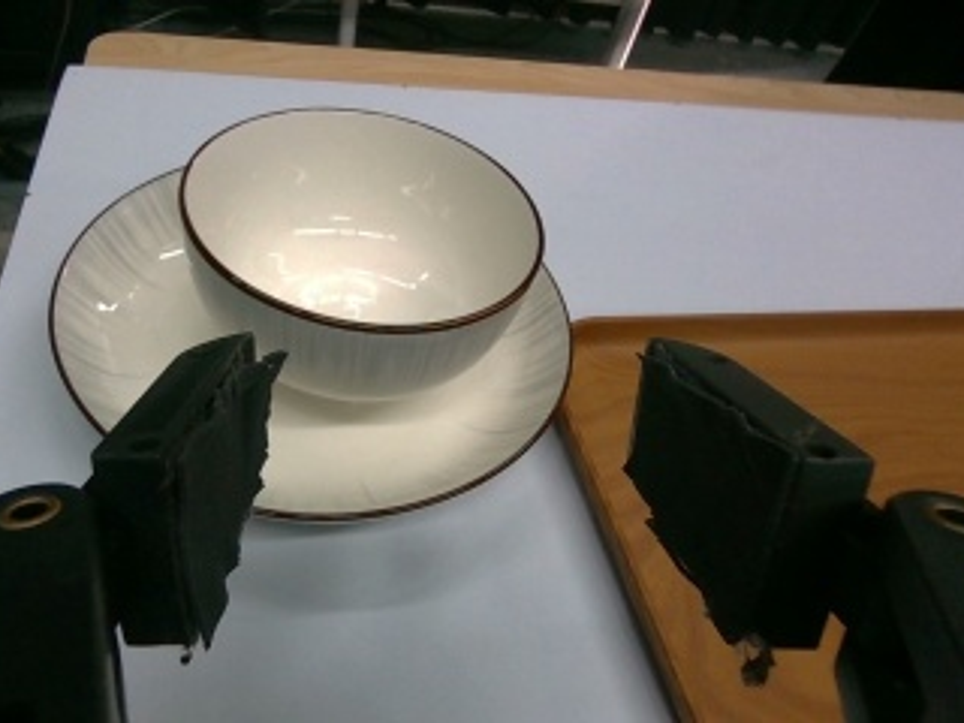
Width of the bowl greater than 6 centimetres? Reply YES or NO.
YES.

Compute the norm of the vector from the bowl seen at [353, 212] to the plate seen at [369, 459]. [centimeters] Just the number.
9.5

What's the range from the camera to the bowl, in centimeters? Just the number.
25.0

